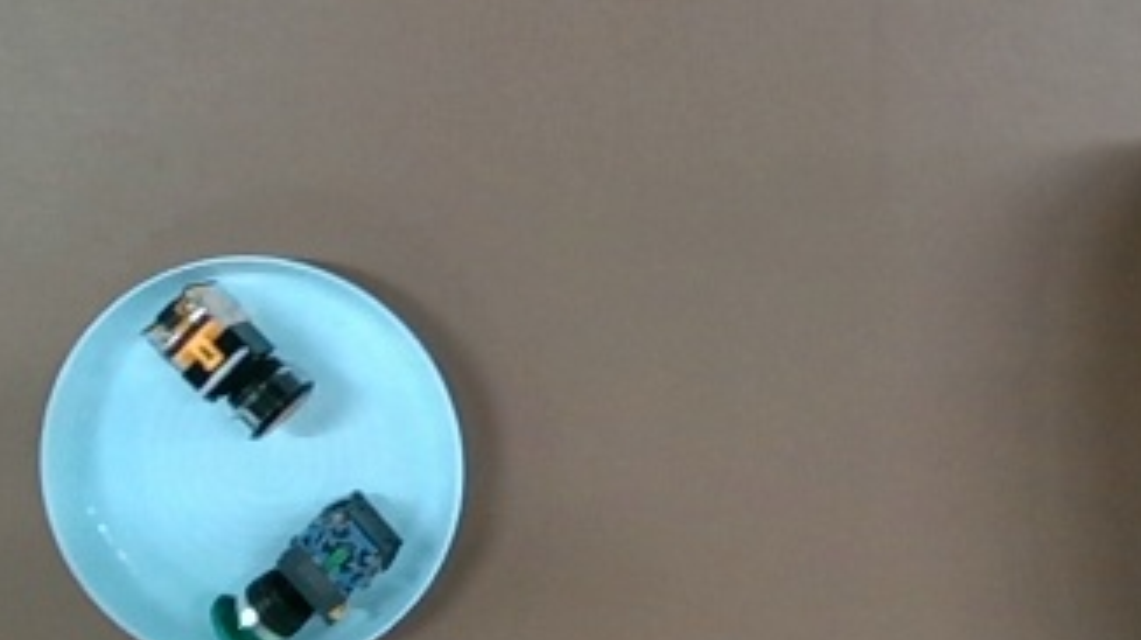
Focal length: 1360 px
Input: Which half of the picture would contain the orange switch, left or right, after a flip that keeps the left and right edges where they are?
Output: Left.
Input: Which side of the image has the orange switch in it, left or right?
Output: Left.
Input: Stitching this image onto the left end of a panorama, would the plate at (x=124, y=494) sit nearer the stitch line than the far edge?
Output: No.
